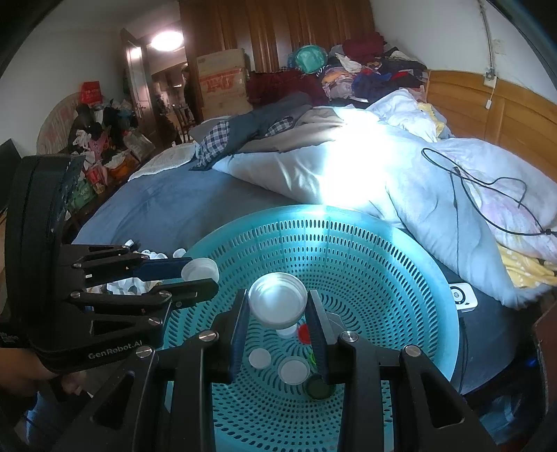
Of point (444, 305) and point (126, 174), which lies nearer to the camera? Point (444, 305)
camera to the teal perforated basket seen at (400, 264) distance pls
Give it in inches. 10.5 inches
The white cap seen at (277, 302) — depth? Give it in inches. 4.4 inches
